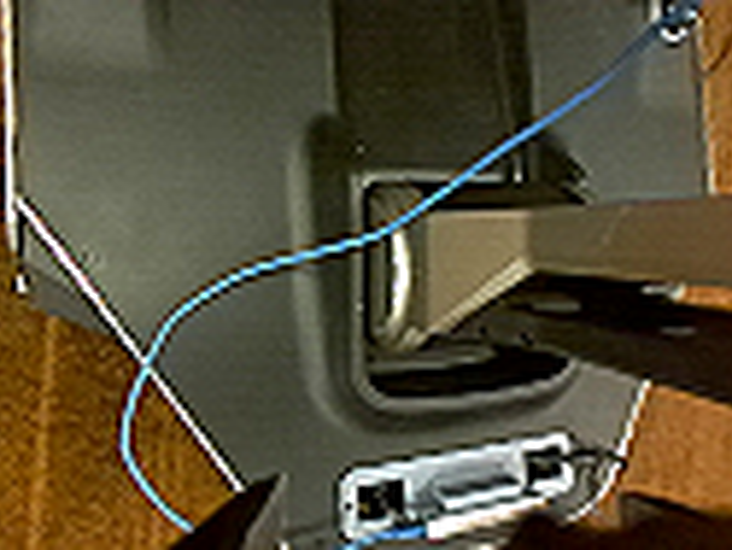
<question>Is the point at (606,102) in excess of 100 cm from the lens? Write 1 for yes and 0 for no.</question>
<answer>0</answer>
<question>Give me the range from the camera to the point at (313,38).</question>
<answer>40.3 cm</answer>
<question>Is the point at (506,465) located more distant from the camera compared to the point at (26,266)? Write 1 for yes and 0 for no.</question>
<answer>1</answer>
